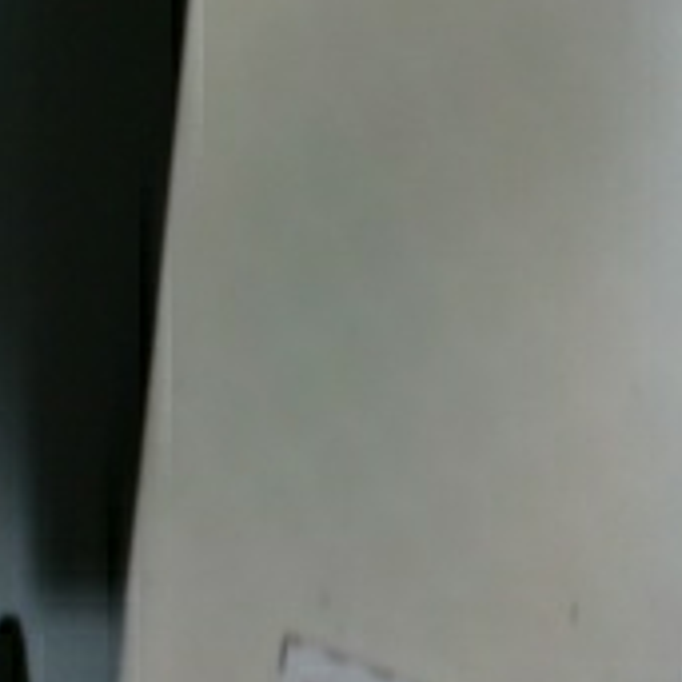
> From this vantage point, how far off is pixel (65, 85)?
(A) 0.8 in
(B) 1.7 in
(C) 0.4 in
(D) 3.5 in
D
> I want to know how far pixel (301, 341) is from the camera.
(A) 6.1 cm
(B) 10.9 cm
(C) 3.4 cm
A
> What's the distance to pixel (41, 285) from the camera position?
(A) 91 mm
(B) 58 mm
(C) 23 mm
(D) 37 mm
A
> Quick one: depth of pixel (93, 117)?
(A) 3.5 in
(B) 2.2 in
A
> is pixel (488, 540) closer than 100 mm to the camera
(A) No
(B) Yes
B
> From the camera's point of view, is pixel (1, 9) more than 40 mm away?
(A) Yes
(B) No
A
